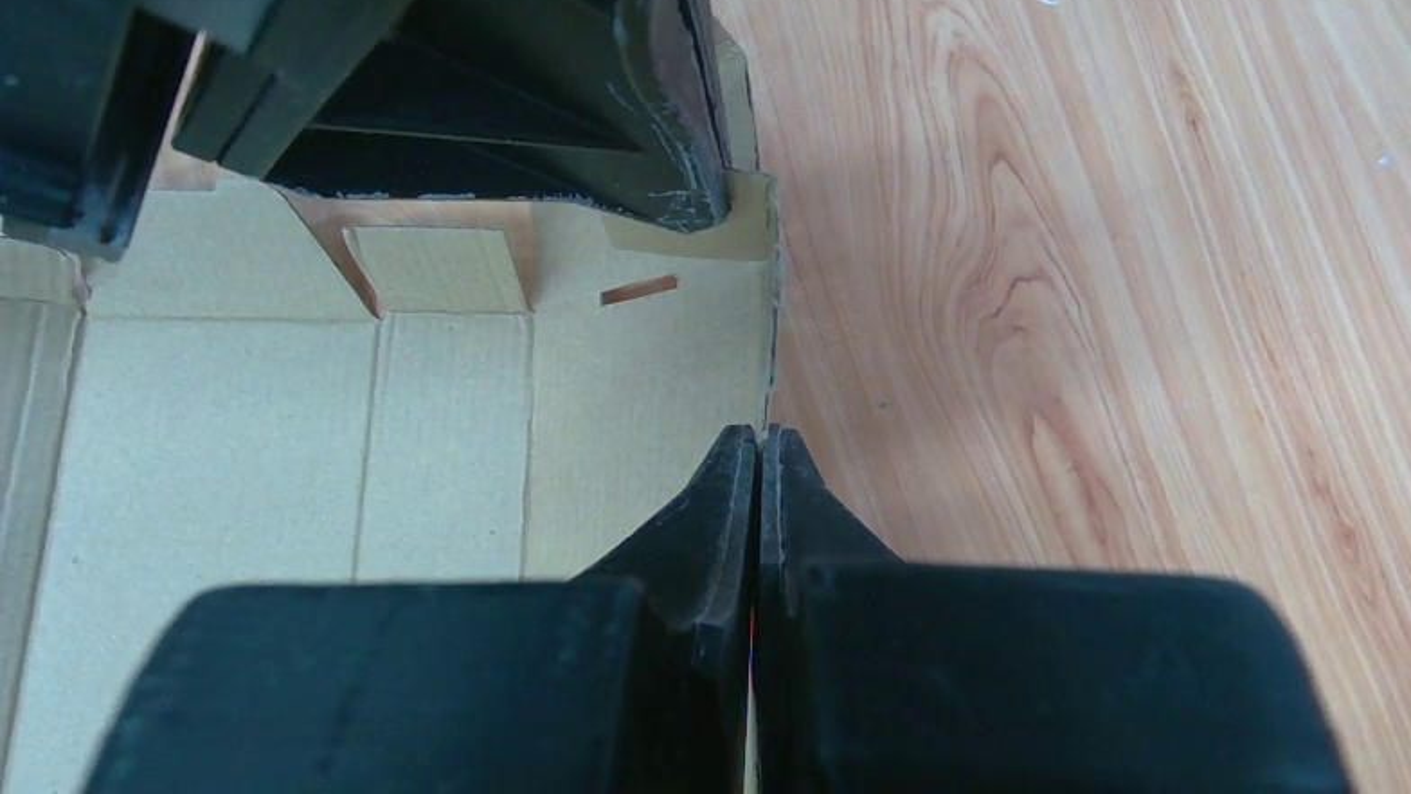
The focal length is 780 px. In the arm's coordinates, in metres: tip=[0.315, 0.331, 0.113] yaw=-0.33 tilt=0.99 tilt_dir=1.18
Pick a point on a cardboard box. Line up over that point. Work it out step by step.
Cardboard box: pixel (299, 411)
Where the gripper would land: (715, 448)
Offset right in the picture: about -0.127 m
Offset up in the picture: about 0.012 m
Picture right, in the arm's axes = (cos(yaw), sin(yaw)) = (cos(-0.33), sin(-0.33)) = (0.946, -0.324)
Picture up, in the arm's axes = (-sin(yaw), cos(yaw)) = (0.324, 0.946)
Move = offset right * picture right + offset up * picture up = -0.127 * (0.946, -0.324) + 0.012 * (0.324, 0.946) = (-0.116, 0.053) m
Goal = tip + move = (0.315, 0.331) + (-0.116, 0.053) = (0.199, 0.384) m
Length of the move = sqrt((-0.116)^2 + 0.053^2) = 0.128 m
Lined up before the move (within 0.02 m)? 0.128 >= 0.02, so no
